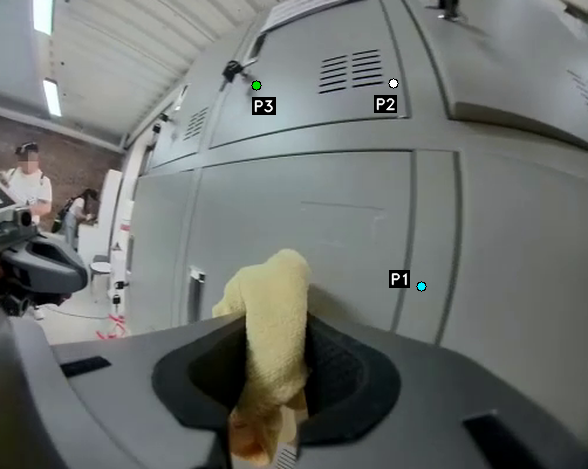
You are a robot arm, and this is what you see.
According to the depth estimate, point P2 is 118 mm from the camera.
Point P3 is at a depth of 205 mm.
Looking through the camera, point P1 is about 102 mm away.
